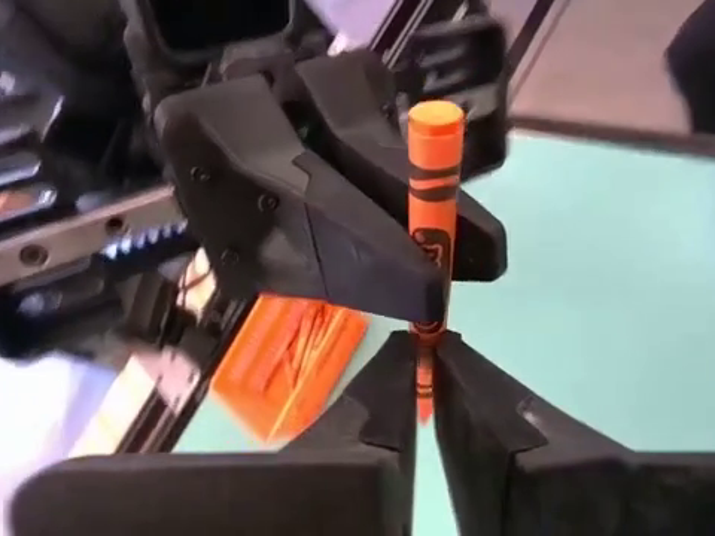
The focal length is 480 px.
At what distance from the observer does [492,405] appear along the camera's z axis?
7.0cm

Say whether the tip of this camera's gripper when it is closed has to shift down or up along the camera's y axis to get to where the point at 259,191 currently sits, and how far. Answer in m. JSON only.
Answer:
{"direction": "up", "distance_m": 0.039}

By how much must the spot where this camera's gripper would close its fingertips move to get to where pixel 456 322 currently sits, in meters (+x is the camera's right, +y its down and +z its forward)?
(0.072, 0.027, 0.306)

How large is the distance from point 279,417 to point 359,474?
410 mm

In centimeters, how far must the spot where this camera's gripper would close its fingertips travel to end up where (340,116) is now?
6.8

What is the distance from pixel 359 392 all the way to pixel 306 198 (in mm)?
55

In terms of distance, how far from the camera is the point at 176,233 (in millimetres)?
155

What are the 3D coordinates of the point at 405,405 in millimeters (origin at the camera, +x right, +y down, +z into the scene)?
(7, 20, 71)

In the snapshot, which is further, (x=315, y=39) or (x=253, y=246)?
(x=315, y=39)

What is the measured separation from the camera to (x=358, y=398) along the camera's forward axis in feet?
0.240

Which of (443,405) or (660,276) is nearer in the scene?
(443,405)

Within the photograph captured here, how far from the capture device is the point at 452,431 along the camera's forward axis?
0.270ft

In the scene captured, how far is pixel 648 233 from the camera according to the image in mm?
355

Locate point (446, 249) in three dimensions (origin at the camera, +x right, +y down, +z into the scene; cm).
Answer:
(1.8, -0.4, 9.5)

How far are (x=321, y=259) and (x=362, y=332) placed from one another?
353 millimetres

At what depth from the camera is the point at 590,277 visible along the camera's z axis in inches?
14.41

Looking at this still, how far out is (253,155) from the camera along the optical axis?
12.1 cm

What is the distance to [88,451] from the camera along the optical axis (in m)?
0.621

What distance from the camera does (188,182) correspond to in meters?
0.131

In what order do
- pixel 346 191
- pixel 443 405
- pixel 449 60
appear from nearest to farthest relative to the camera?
pixel 443 405, pixel 346 191, pixel 449 60

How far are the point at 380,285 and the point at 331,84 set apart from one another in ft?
0.212

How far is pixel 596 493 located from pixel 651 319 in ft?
1.138

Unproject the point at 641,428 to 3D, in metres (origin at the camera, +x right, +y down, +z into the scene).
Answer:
(0.186, 0.105, 0.305)

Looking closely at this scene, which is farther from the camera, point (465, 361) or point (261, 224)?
point (261, 224)

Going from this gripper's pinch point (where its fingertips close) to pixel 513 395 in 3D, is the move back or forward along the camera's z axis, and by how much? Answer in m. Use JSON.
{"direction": "back", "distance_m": 0.036}

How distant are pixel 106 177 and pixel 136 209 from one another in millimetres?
20

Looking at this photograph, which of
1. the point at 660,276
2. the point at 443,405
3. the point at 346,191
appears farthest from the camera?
the point at 660,276
